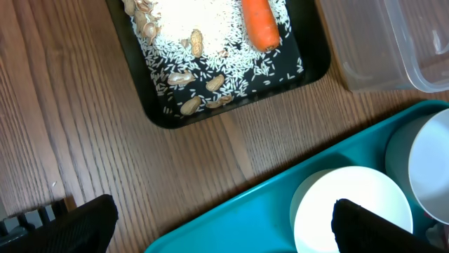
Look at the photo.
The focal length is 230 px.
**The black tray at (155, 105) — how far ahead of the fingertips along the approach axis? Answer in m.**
0.15 m

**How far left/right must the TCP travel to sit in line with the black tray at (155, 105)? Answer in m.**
0.07 m to the left

